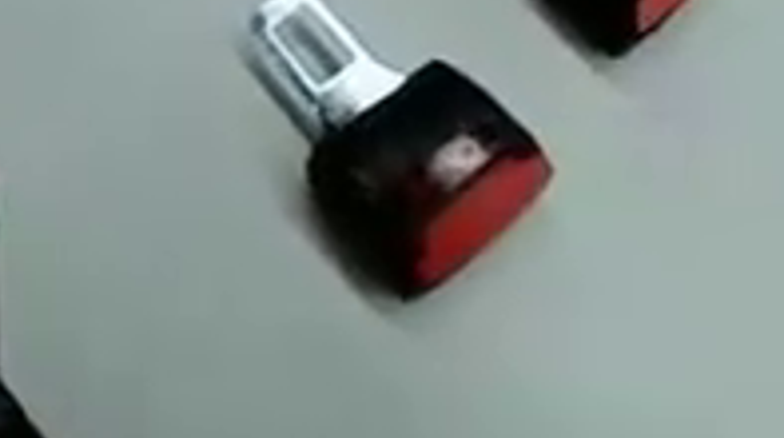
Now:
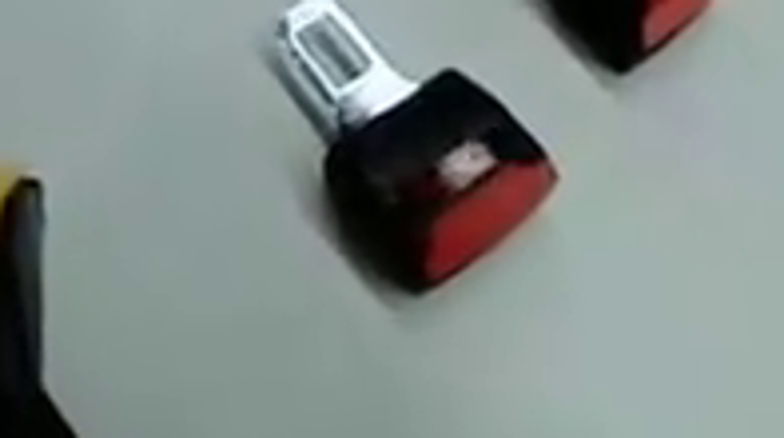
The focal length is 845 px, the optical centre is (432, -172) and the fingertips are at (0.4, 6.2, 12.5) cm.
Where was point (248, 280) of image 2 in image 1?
[231, 287]
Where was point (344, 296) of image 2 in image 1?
[331, 300]
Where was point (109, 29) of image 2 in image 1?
[75, 27]
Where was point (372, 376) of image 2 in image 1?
[362, 381]
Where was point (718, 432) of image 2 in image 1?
[731, 426]
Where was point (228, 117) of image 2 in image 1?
[203, 116]
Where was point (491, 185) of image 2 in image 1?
[485, 181]
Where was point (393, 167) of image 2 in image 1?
[380, 164]
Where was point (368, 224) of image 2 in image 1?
[354, 225]
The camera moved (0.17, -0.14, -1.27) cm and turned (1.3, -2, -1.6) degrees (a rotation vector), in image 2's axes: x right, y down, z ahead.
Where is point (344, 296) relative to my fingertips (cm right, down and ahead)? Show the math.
Same point in image 1: (331, 300)
Lens distortion: noticeable, but triangulation still works here
Without the rotation = (331, 300) rotated by (-1.3, 2, 1.6) degrees = (346, 321)
Shift in y = 321 - 296 = 25 px
Pixels from centre = 321 - (-172) = 493 px
Depth = (focal length * move down - pixels from centre * move ahead) / shift = (845 * (-0.14) - 493 * (-1.27)) / 25 = (-118.3 - (-626.11)) / 25 = 507.81 / 25 = 20.3 cm
Right of the camera: about -2.4 cm
Down from the camera: about 12.7 cm
From the fingertips = (right, down, depth) - fingertips = (-2.4, 12.7, 20.3) - (0.4, 6.2, 12.5) = (-2.8, 6.5, 7.8) cm
Between the fingers? no
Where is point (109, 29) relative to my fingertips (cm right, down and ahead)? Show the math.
Same point in image 1: (75, 27)
Lens distortion: too large to triangulate
Depth by eye: about 23.5 cm
Right of the camera: about -9.7 cm
Down from the camera: about 6.0 cm
From the fingertips = (right, down, depth) - fingertips = (-9.7, 6.0, 23.5) - (0.4, 6.2, 12.5) = (-10.1, -0.2, 11.0) cm
Between the fingers? no
